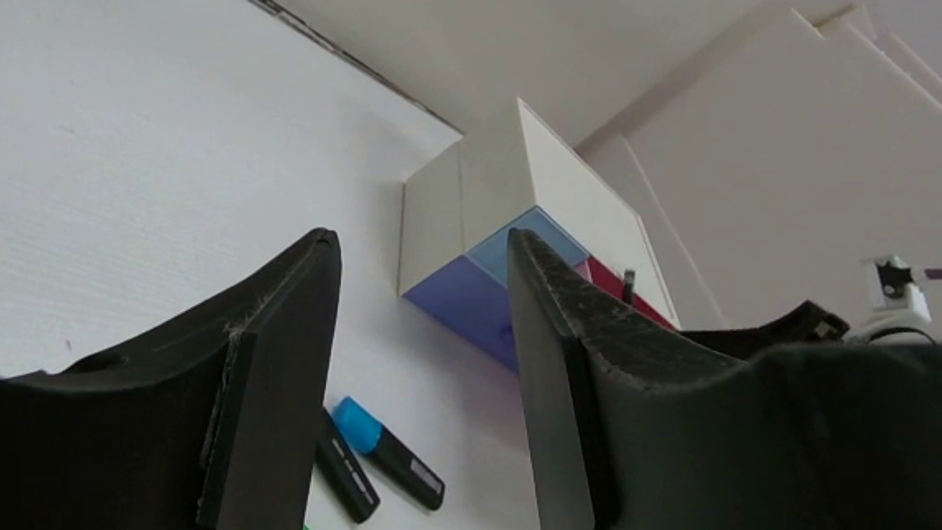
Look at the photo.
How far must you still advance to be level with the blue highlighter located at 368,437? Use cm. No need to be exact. 5 centimeters
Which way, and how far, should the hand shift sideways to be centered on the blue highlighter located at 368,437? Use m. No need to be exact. left 0.05 meters
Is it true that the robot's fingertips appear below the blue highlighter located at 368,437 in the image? no
